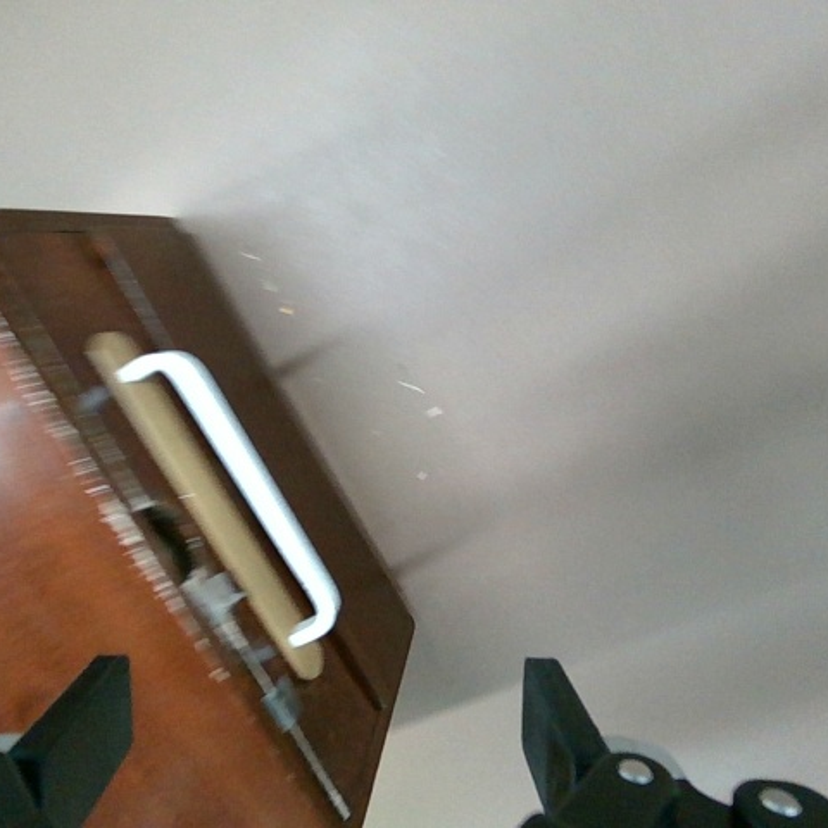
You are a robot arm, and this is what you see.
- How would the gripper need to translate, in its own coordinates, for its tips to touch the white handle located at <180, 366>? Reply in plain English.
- Approximately 8.0 cm to the left, 7.5 cm up and 15.9 cm forward.
